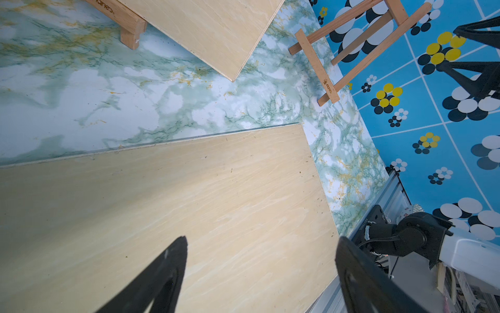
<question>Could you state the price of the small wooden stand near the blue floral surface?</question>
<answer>The price cannot be determined from the image.</answer>
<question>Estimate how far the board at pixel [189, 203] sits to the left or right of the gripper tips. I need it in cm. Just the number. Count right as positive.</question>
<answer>-9.5</answer>
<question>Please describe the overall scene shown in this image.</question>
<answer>The view looks down on a green and white marbled surface with pale wooden boards and a small wooden stand resembling an easel. A bright blue surface with a floral pattern in yellow, white and black appears on the right. Dark gripper fingers are visible at the bottom edge, and another dark mechanical device is at the lower right.</answer>
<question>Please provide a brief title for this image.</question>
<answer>Wooden Boards on a Marbled Surface</answer>
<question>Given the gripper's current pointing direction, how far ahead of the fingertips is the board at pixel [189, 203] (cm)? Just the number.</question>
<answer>12.0</answer>
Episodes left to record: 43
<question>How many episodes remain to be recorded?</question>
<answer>There are 43 episodes left to record.</answer>
